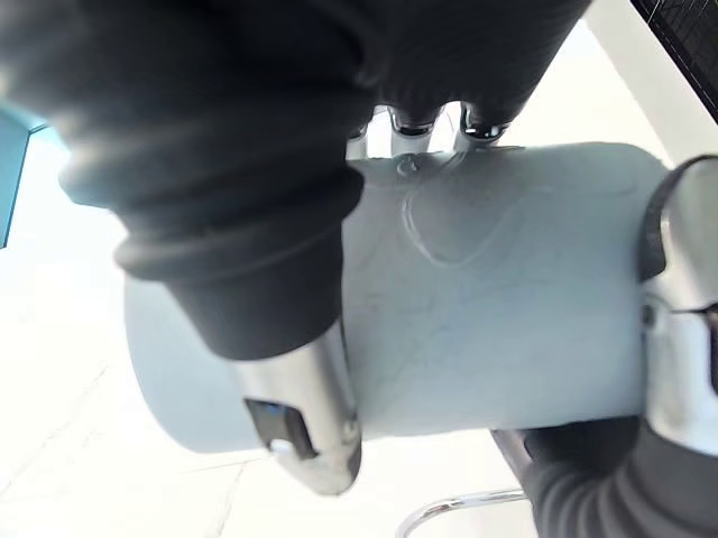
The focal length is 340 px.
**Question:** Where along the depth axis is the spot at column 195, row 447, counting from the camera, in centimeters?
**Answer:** approx. 9.0 cm

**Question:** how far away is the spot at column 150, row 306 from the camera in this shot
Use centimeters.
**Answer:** approx. 8.3 cm

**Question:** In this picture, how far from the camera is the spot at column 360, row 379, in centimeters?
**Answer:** approx. 8.3 cm

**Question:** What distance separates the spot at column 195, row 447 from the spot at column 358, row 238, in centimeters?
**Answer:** approx. 7.0 cm

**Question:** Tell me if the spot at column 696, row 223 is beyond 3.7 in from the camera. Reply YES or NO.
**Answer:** NO

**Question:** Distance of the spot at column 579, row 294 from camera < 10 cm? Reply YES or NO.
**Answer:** YES

